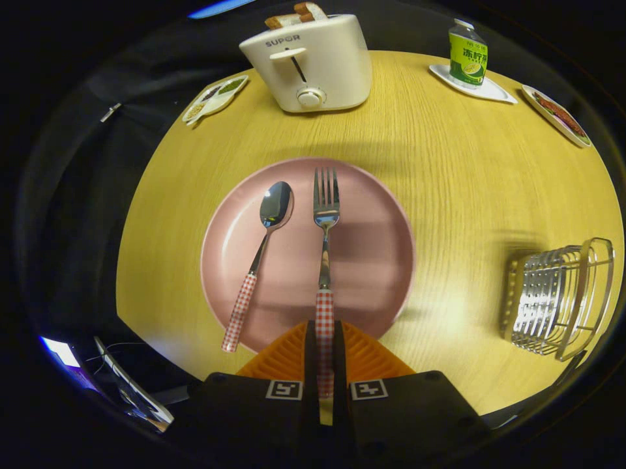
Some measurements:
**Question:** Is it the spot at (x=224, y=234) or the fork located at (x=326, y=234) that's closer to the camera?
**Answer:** Should be the fork located at (x=326, y=234).

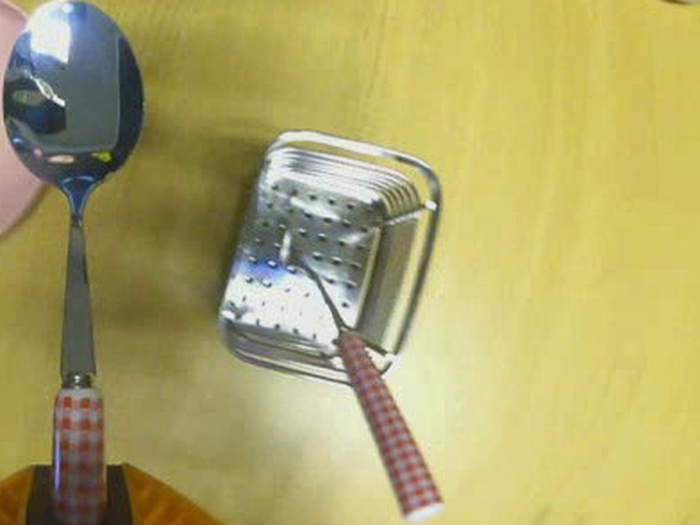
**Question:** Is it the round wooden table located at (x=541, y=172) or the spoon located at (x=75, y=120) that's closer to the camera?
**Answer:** Should be the spoon.

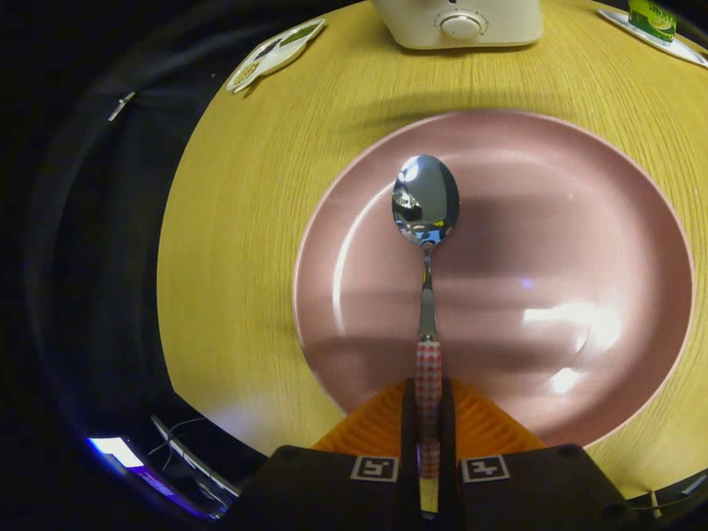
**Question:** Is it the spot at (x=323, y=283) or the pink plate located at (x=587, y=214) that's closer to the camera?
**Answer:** Should be the pink plate located at (x=587, y=214).

